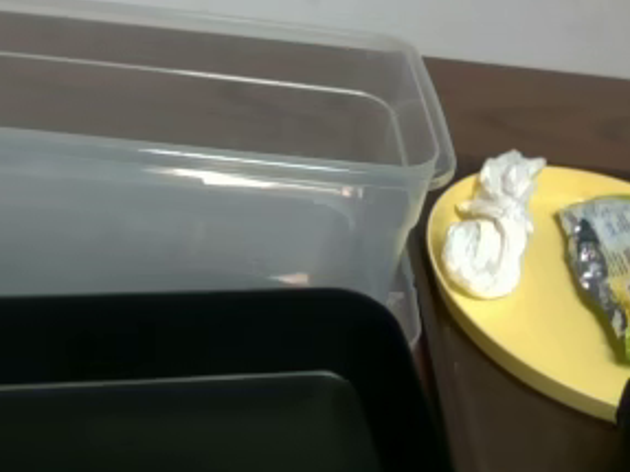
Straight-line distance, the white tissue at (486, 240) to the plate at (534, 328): 1.9 inches.
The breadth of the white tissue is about 1.4 inches.
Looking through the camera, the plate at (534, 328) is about 13.6 inches away.
